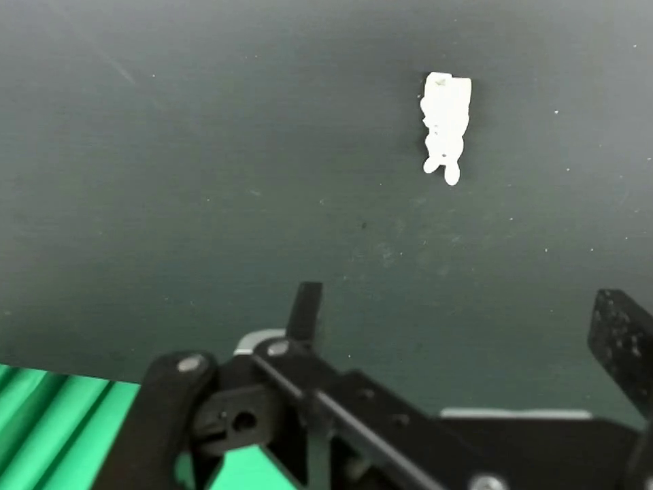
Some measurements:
The picture puts point (487,440) at a depth of 8.7 cm.
The picture puts point (279,46) at a depth of 43.2 cm.
The picture puts point (388,426) at a depth of 8.3 cm.
The picture puts point (13,434) at a depth of 93.4 cm.
The picture puts point (152,69) at a depth of 46.3 cm.
The picture puts point (361,154) at a depth of 48.0 cm.
Point (162,168) is at a depth of 52.4 cm.
The actual distance between point (361,154) and point (388,426) is close to 41.4 cm.
